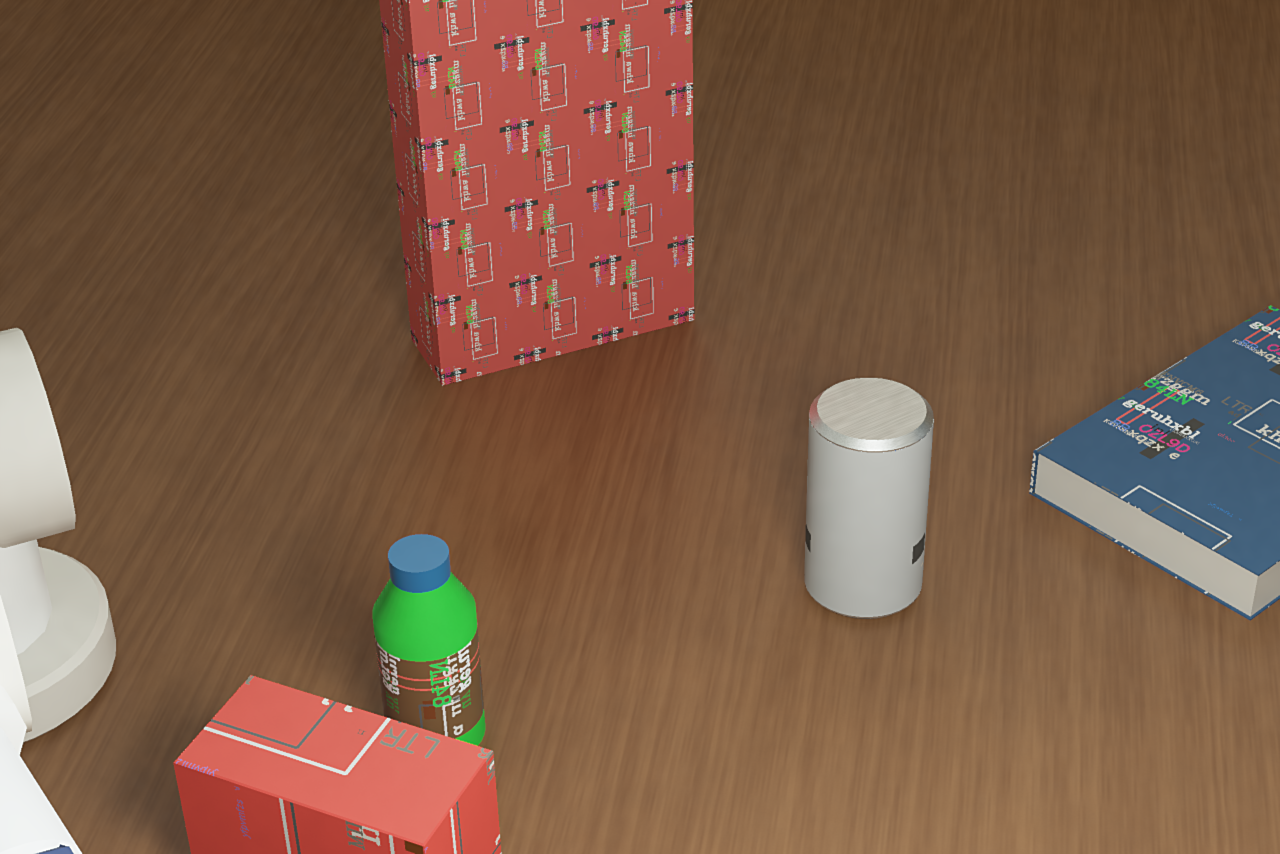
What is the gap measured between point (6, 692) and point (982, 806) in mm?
503

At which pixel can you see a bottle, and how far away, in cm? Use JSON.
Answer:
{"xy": [429, 643], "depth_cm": 108.8}

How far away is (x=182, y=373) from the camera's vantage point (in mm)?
1434

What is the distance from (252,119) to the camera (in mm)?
1721

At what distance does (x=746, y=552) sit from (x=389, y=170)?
52.4 centimetres

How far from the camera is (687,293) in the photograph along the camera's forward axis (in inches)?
57.41

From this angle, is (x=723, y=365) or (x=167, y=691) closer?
(x=167, y=691)

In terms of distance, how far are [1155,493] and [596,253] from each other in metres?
0.39

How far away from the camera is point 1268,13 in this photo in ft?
6.04

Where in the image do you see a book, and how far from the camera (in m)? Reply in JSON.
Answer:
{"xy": [1186, 468], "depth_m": 1.275}

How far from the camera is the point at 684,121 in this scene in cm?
138.4

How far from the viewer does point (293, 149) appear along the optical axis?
1.68 metres

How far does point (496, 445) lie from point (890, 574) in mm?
285

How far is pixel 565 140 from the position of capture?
135.5 cm

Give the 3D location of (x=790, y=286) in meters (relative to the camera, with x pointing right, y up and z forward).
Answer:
(0.103, 0.096, 1.506)

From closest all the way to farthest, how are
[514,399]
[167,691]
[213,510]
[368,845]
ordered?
[368,845] < [167,691] < [213,510] < [514,399]

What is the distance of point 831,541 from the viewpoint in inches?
47.03

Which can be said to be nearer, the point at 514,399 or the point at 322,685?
the point at 322,685

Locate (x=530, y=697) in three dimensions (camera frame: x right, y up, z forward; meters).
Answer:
(-0.058, -0.144, 1.175)
